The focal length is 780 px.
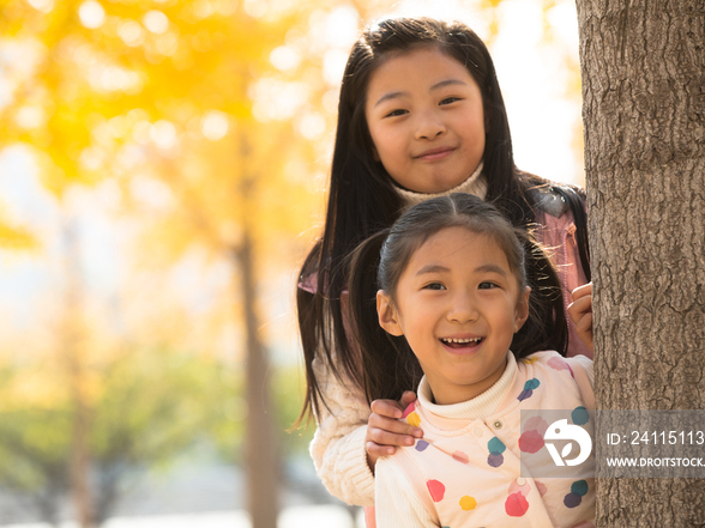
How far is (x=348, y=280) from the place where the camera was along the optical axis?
2.17m

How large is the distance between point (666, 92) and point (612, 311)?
1.30ft

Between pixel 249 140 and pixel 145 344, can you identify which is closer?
pixel 249 140

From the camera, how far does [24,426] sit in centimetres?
2024

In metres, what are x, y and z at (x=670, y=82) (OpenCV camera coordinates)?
(0.55, -0.32, 1.36)

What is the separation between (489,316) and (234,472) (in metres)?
26.7

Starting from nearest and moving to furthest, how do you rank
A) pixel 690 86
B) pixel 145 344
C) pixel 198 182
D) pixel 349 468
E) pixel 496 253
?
pixel 690 86 < pixel 496 253 < pixel 349 468 < pixel 198 182 < pixel 145 344

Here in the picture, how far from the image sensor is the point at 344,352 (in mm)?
2253

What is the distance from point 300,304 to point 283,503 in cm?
1853

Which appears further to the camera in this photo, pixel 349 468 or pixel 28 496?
pixel 28 496

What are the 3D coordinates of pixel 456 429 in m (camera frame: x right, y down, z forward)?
(0.23, 0.37, 1.74)

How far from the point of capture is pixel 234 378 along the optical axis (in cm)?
2232

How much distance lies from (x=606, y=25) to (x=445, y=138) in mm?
744

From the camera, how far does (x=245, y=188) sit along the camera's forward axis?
299 inches

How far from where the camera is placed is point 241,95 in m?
6.57

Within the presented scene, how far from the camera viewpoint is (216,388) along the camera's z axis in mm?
22208

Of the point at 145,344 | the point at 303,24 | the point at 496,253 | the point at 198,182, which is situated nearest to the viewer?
the point at 496,253

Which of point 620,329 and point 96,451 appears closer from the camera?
point 620,329

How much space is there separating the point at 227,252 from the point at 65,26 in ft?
12.0

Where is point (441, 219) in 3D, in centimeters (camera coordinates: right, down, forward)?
(20, -10, 177)

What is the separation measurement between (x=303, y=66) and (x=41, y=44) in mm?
2204

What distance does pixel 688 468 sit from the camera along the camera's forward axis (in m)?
1.33

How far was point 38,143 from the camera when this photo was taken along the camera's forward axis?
5.11m
